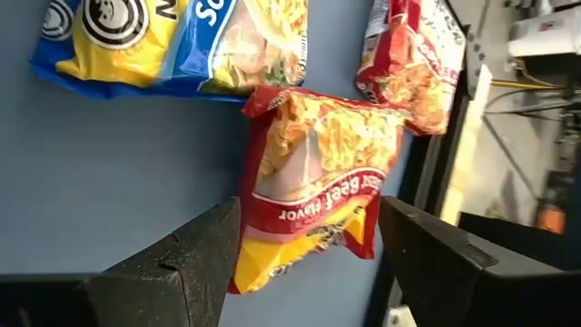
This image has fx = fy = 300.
[request] depth from camera for the crinkly red beef packet seen at column 313, row 185
(in cm) Return JSON.
[reply] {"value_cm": 13.8}
[request] Where along the depth axis is the spot at pixel column 27, row 248, counting from the camera, in cm? Return JSON.
[reply] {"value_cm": 11.4}
[request] Quick one: depth of the spot at pixel column 516, row 215, in cm? Return JSON.
[reply] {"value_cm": 367.3}
